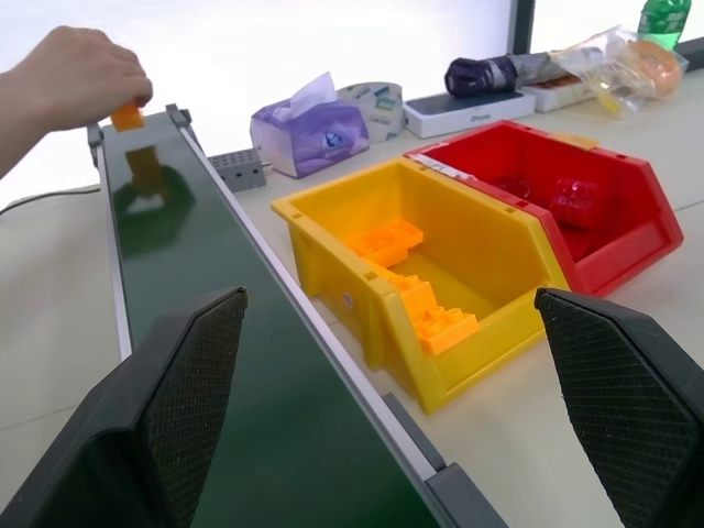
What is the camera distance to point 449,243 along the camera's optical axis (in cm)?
33.9

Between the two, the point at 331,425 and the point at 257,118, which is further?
the point at 257,118

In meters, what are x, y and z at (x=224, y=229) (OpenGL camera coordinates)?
(-0.088, 0.025, -0.302)

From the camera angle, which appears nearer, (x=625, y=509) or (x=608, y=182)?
(x=625, y=509)

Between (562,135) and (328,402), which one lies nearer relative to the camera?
(328,402)

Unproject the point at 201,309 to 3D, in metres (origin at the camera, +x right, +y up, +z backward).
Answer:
(-0.029, -0.008, -0.083)

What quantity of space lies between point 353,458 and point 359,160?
45.8 cm

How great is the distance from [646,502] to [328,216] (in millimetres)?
297

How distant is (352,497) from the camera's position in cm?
14.2

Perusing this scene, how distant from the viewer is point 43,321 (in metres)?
0.355

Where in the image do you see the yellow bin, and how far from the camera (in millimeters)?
[440,274], 350 millimeters

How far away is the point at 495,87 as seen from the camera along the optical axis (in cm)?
63.8

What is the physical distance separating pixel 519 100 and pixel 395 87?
181mm

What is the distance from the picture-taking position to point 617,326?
75 millimetres

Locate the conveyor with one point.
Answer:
(273,385)

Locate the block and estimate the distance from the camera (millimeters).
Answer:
(130,116), 444 millimeters

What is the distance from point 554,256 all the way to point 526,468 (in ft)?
0.397

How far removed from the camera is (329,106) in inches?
21.72

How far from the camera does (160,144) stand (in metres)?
0.473

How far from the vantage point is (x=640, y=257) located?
29.7cm
